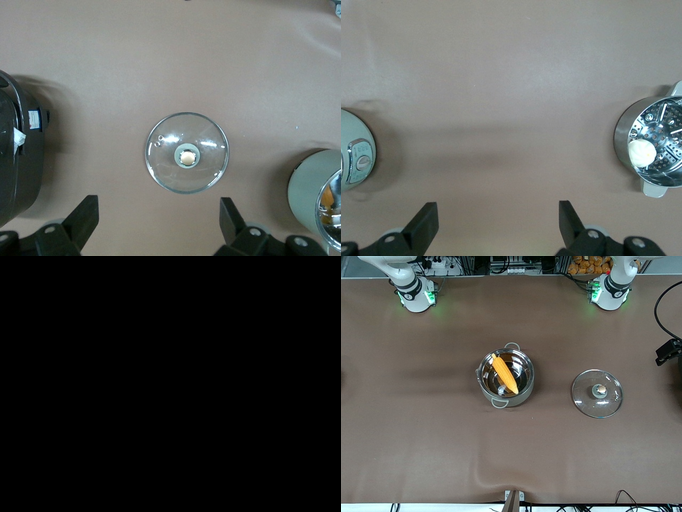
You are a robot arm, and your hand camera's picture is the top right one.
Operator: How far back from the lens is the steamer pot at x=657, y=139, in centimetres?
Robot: 58.8 centimetres
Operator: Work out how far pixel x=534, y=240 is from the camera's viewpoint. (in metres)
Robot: 0.650 metres
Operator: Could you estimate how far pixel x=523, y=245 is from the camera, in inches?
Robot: 25.7 inches
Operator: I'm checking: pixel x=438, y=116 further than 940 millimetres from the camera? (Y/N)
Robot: N
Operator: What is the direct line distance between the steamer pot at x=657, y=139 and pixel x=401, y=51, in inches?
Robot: 30.5 inches
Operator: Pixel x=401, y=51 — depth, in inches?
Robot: 23.1 inches
